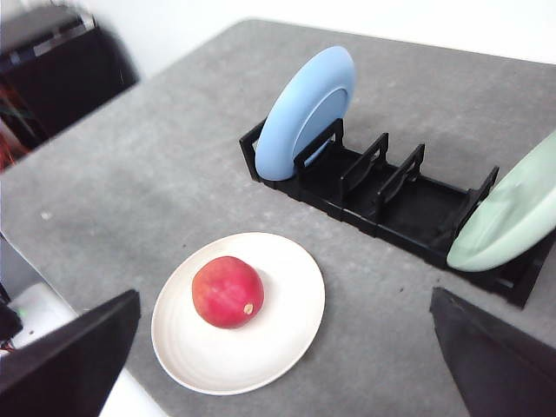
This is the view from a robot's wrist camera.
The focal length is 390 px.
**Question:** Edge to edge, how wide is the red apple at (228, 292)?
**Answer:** Roughly 8 centimetres.

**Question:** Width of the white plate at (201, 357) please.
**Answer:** Roughly 20 centimetres.

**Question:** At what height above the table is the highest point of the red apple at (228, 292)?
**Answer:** Roughly 7 centimetres.

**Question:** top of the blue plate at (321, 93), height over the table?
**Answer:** Roughly 19 centimetres.

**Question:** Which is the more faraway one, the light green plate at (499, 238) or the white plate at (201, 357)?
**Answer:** The white plate.

